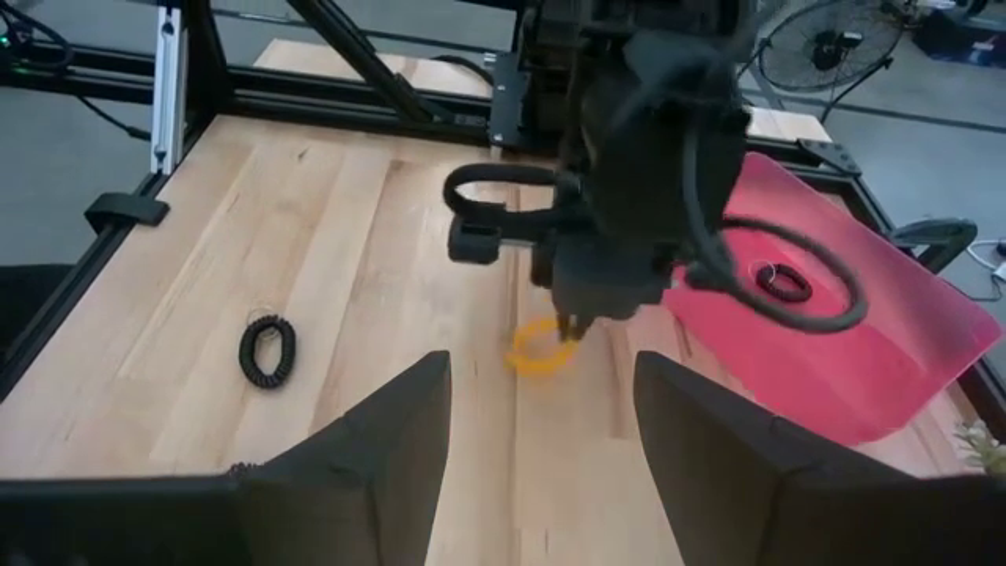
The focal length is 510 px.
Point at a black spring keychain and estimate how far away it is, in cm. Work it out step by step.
Position in the image: (263, 379)
Edges: (239, 352), (294, 352)
Span in pixels = 294 - 239 = 55 px
Real span ≈ 3.8 cm
Distance = focal length × real span / span in pixels = 510 × 3.8 / 55 = 35.2 cm
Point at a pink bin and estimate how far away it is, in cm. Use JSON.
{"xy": [885, 370], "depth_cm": 44.0}
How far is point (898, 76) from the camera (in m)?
3.035
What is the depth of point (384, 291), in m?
0.422
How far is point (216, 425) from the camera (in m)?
0.333
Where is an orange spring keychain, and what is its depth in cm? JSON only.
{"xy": [532, 367], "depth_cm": 39.2}
